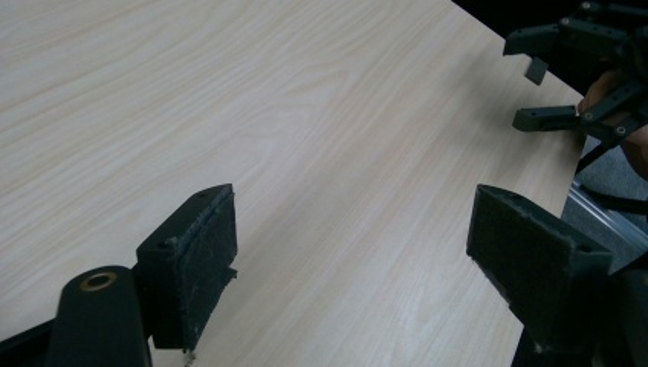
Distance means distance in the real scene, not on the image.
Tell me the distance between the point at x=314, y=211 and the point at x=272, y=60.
148 mm.
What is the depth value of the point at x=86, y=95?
236 mm.
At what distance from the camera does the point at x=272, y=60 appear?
298 mm.
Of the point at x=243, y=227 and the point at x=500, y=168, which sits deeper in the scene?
The point at x=500, y=168.
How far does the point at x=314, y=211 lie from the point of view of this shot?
242 mm.
